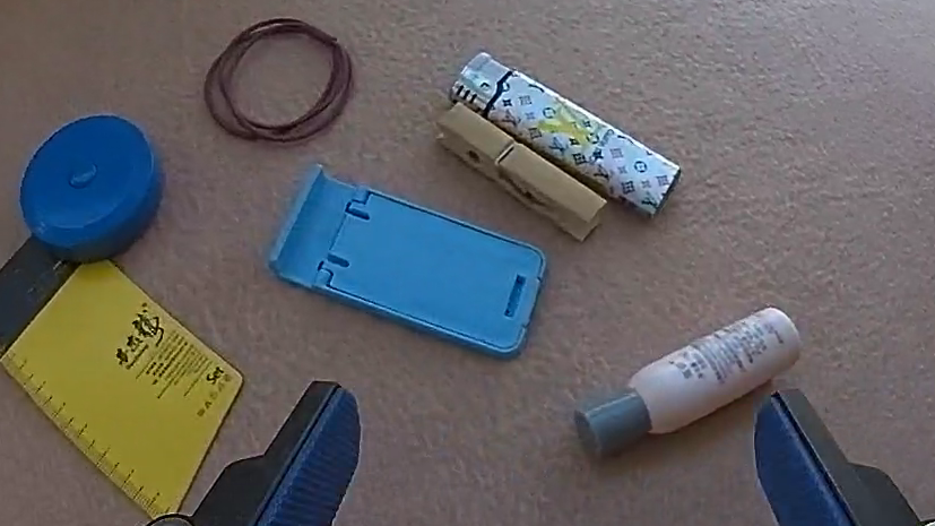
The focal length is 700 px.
Question: Which horizontal direction in the camera image points from the patterned tube toward the white lotion bottle at <720, 367>: right or left?
Answer: Right

Question: If the white lotion bottle at <720, 367> rolls and bumps the patterned tube, does the patterned tube get pushed left or right as the camera sees it?
Answer: Left

